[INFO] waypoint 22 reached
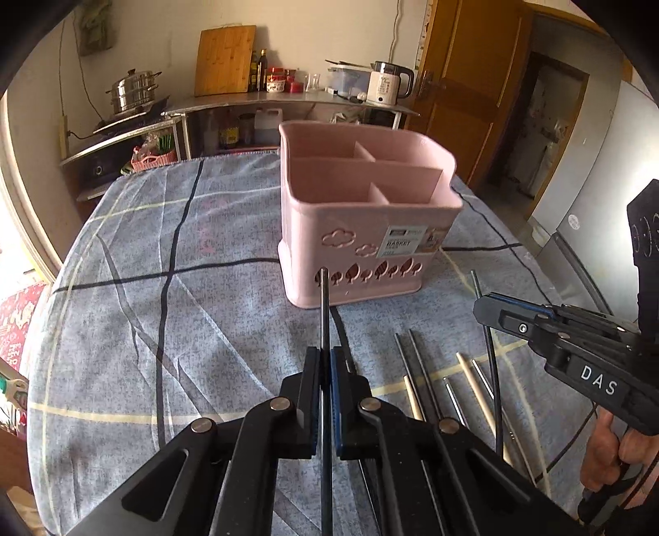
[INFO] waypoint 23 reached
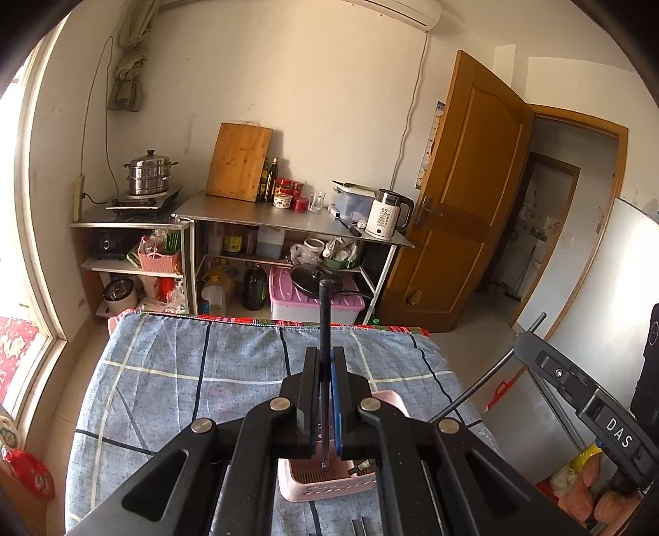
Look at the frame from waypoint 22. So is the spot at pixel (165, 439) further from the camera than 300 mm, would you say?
no
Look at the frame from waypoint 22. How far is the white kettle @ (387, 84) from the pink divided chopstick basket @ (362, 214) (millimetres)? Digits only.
1147
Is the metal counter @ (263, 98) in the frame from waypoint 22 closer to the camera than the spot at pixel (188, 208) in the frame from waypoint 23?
yes
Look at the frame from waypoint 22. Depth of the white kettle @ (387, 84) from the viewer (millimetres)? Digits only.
853
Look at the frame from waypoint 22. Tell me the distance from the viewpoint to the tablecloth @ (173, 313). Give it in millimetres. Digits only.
207
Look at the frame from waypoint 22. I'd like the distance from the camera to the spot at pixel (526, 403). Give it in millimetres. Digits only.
183
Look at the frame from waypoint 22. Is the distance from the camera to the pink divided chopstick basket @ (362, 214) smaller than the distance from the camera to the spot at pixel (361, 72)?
yes
